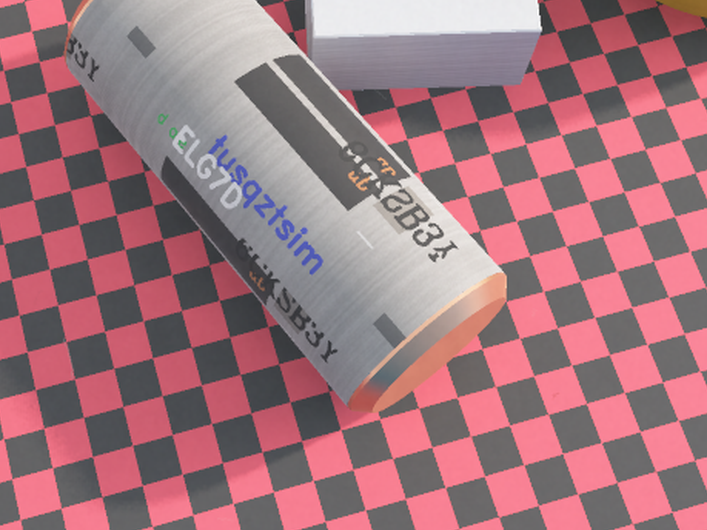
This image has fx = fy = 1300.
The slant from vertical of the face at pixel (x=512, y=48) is 0 deg.
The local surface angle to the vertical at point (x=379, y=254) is 86 deg.
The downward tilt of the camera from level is 70 deg.
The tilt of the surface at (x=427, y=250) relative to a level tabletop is 18 deg.
